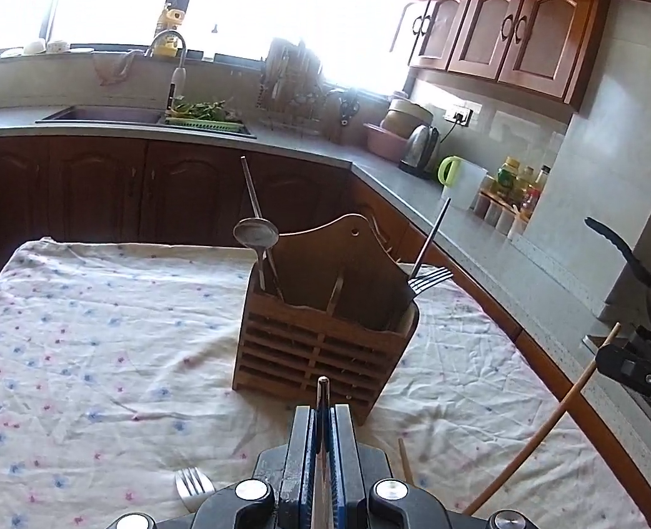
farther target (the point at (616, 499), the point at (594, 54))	the point at (594, 54)
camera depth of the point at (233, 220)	136.0 centimetres
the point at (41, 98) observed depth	128.8 centimetres
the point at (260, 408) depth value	35.0 centimetres
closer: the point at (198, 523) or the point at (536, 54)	the point at (198, 523)
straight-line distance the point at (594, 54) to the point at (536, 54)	19.9 centimetres
